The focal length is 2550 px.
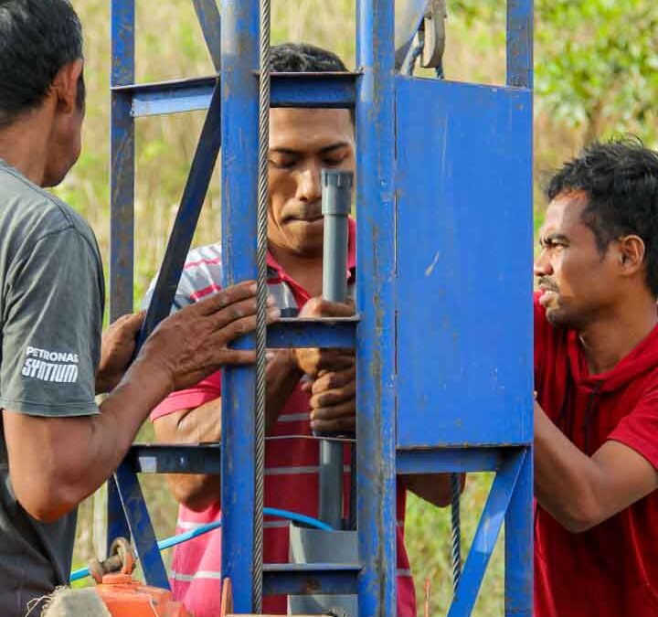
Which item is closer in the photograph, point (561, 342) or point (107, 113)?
point (561, 342)

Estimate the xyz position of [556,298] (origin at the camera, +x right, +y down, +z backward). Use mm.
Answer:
(707, -31, -7945)

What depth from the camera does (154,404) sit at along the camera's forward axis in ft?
18.2

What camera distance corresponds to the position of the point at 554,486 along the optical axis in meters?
7.01

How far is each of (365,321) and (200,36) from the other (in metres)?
19.1

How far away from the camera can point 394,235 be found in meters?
5.84

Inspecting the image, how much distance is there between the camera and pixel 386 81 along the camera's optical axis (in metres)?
5.79

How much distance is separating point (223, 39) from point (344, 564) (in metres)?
1.25

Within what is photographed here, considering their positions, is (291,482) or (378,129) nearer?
(378,129)

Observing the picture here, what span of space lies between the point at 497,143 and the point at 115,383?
47.5 inches

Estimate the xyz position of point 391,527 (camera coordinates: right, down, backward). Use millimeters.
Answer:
(143, 502, -5840)

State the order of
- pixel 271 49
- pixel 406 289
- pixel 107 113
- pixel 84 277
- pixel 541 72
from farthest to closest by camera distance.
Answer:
pixel 107 113 → pixel 541 72 → pixel 271 49 → pixel 406 289 → pixel 84 277

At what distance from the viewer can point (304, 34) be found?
79.6ft

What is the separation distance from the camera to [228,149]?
19.1 feet

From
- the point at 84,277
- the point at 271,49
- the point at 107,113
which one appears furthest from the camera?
the point at 107,113

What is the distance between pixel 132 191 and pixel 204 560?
3.41 ft

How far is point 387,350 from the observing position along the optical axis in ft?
19.0

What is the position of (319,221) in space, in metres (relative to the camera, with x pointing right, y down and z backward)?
(-0.03, -0.24, -7.07)

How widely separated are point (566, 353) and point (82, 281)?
330 cm

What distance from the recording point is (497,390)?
6105 millimetres

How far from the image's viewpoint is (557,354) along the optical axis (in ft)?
26.3

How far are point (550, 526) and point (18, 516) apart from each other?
3.09 meters

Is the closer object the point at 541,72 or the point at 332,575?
the point at 332,575
